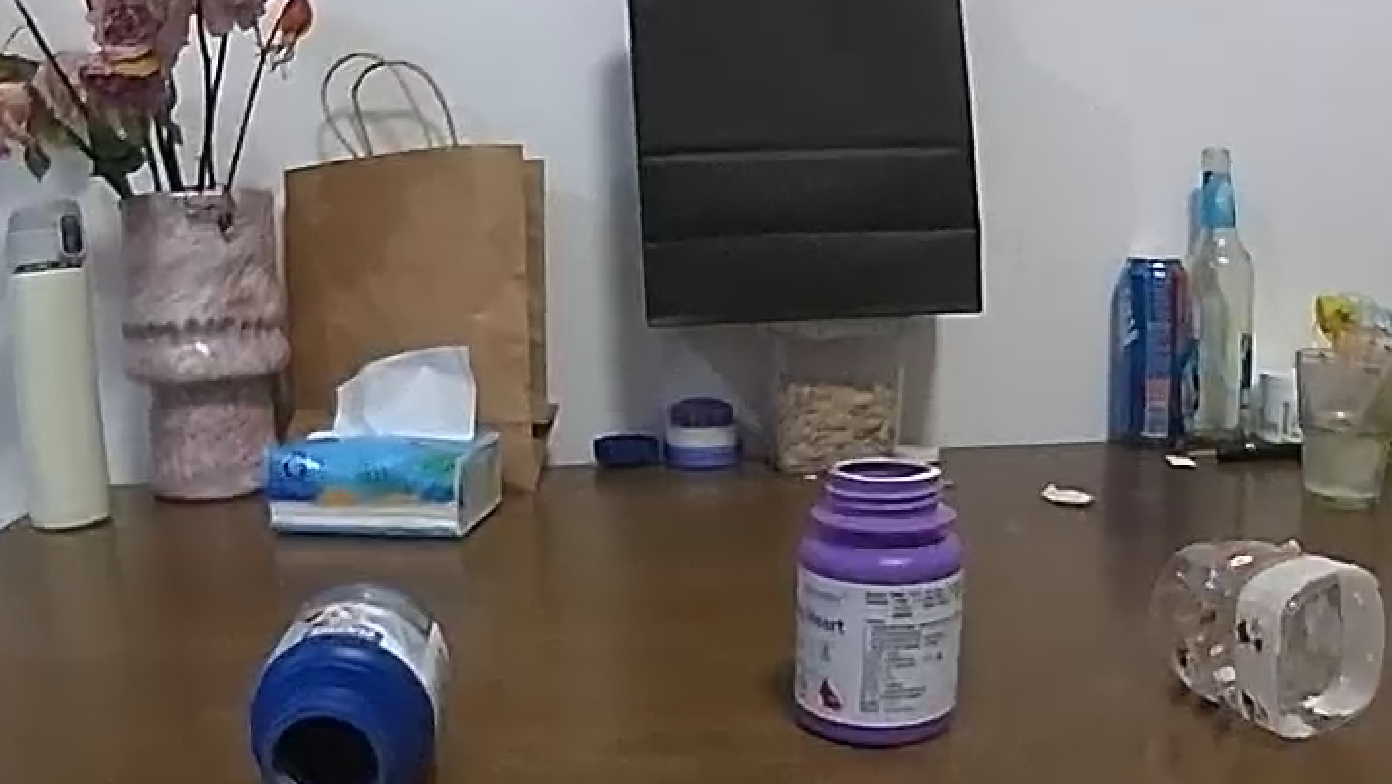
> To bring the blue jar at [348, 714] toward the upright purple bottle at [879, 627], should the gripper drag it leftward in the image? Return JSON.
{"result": "no"}
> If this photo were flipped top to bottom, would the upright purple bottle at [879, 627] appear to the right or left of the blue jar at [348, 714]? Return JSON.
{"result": "right"}
